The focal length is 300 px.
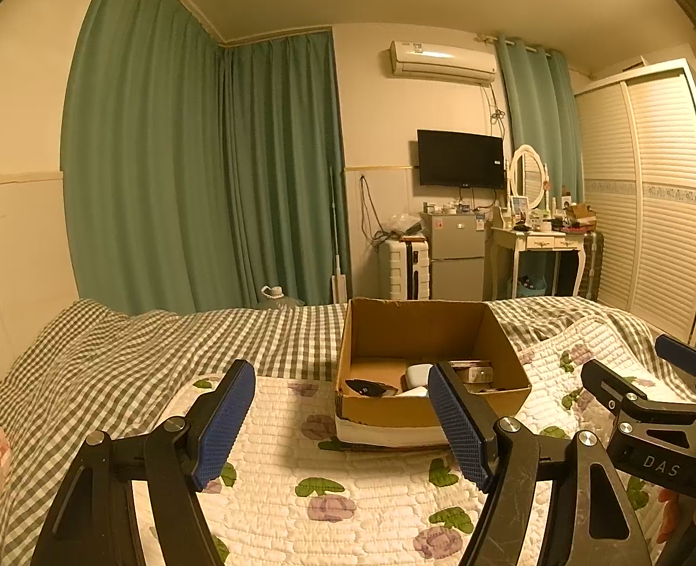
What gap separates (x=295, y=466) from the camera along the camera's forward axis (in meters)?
0.28

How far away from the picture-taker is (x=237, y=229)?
2094 mm

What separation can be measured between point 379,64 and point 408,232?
53.48 inches

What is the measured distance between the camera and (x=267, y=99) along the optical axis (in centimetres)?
189.7

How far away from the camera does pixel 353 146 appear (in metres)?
1.99

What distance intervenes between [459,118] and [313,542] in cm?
242.2

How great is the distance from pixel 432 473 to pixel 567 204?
8.403 ft

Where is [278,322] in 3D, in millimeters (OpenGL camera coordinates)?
(-138, -79, -575)

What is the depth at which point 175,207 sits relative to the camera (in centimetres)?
130.6

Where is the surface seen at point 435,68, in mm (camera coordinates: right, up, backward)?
(659, 1586, -1702)

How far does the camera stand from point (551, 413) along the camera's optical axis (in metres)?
0.30

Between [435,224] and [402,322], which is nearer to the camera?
[402,322]

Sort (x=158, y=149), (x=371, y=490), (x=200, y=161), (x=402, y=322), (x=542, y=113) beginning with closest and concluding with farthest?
(x=371, y=490)
(x=402, y=322)
(x=158, y=149)
(x=200, y=161)
(x=542, y=113)

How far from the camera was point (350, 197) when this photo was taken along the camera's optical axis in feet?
6.84

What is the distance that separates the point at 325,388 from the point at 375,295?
6.158 ft

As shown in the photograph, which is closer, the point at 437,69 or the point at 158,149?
the point at 158,149

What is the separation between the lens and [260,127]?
1.95 m

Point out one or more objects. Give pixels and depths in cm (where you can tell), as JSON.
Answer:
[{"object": "checked bedsheet", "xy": [134, 343], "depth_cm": 47.3}, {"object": "white case", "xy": [418, 373], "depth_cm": 39.1}, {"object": "open cardboard box", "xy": [427, 414]}]
